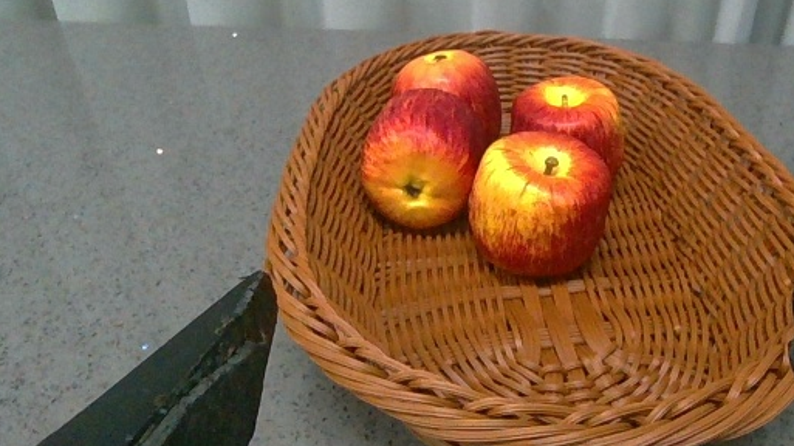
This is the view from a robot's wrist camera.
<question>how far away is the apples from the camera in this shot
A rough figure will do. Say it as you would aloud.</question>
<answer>Eleven inches.</answer>
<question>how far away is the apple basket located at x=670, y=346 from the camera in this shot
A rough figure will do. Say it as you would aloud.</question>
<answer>Eleven inches.</answer>
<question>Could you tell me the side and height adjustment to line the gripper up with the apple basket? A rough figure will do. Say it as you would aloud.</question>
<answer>Three inches to the right and six inches down.</answer>
